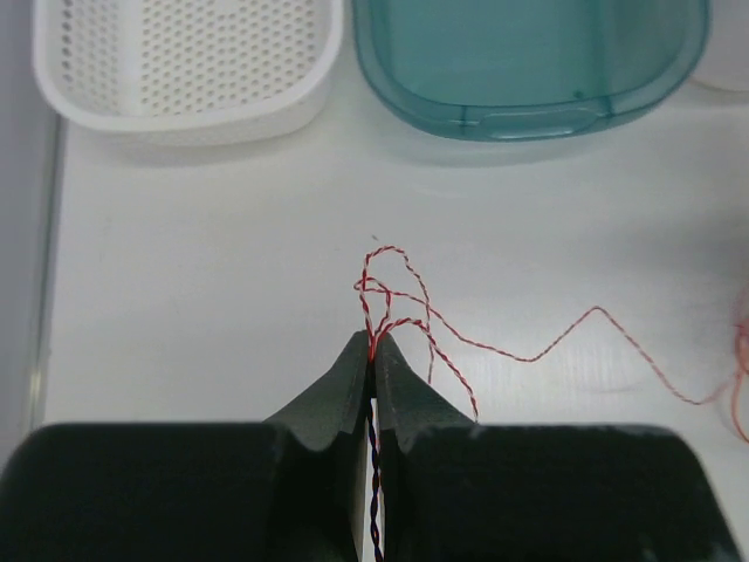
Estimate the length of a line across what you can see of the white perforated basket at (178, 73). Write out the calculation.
True size ≈ 22.4 cm
Opposite edges: (36, 73), (329, 73)
Apparent size = 329 - 36 = 293 px
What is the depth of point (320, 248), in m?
0.396
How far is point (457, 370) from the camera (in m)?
0.373
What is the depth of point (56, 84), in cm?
34.4
